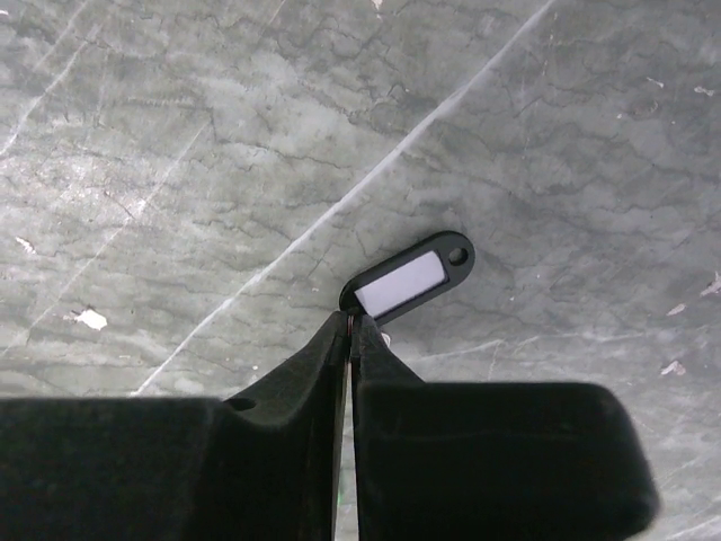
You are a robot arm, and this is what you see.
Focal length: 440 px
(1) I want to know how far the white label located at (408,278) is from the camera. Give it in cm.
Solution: 14.9
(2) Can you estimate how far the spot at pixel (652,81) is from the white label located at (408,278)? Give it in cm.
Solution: 9.5
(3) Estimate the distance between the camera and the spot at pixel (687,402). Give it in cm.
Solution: 20.4
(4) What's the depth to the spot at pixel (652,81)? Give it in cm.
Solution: 13.1
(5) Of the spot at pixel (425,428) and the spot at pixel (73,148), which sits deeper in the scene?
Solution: spot at pixel (73,148)
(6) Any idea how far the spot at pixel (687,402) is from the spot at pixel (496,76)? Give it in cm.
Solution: 18.0
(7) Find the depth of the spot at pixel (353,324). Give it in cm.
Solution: 13.2
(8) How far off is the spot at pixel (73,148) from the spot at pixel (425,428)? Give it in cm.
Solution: 12.9
